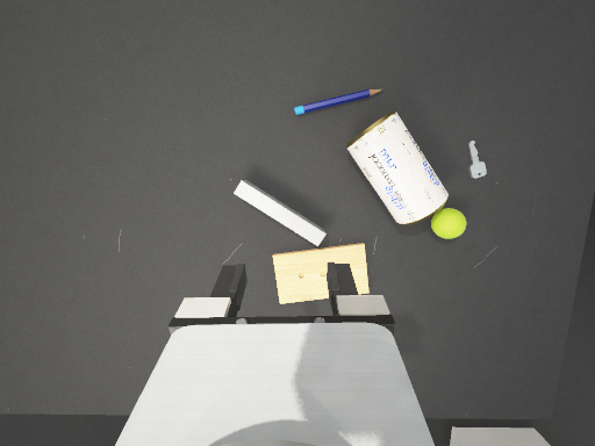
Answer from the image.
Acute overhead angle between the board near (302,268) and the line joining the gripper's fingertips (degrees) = 6
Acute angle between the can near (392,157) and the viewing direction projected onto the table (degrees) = 36
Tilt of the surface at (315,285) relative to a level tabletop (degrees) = 0
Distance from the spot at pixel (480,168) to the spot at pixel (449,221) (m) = 0.091
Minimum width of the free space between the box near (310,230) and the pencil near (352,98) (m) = 0.105
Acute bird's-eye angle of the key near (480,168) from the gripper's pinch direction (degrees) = 73
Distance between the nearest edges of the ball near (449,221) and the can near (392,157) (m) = 0.019
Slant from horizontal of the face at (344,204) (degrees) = 0
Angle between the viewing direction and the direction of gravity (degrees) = 9
